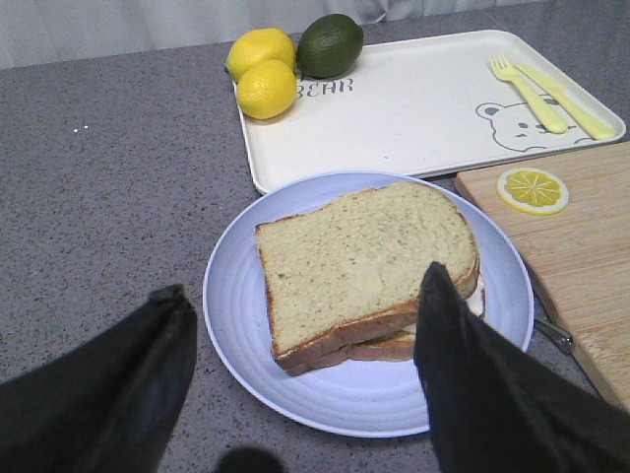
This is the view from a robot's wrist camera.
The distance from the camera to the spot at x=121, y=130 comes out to 53 cm.
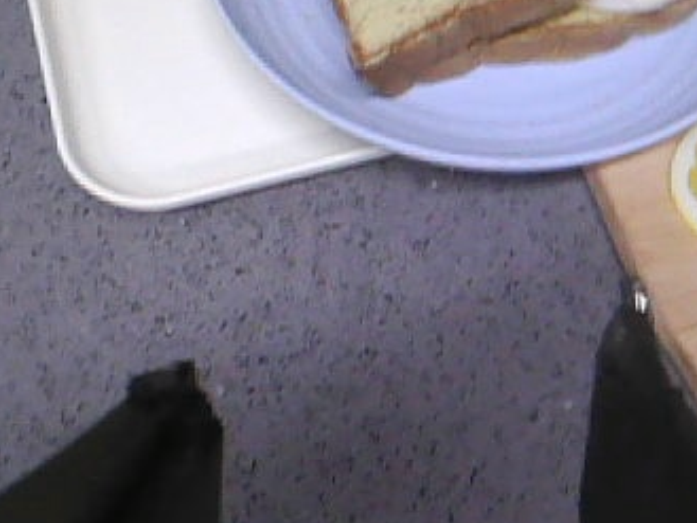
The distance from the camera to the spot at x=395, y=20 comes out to 34 cm.
